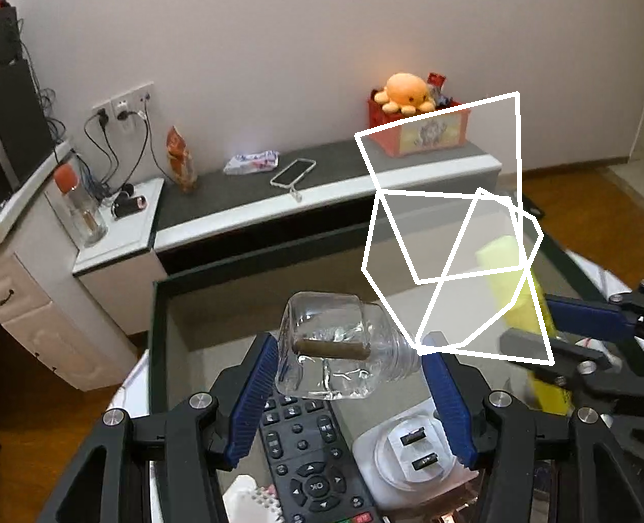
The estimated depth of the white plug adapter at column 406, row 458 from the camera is 0.108 meters.
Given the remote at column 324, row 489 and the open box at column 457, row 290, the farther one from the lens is the open box.
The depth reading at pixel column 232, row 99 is 0.930 meters.
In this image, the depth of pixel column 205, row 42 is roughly 0.765 meters.
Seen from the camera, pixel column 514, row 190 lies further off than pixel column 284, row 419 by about 1.339 meters.
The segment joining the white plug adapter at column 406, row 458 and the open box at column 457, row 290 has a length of 0.156 meters.
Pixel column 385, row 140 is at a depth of 1.040 meters.
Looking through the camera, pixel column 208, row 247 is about 0.865 meters away.
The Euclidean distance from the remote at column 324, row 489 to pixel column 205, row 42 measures 1.089 meters.
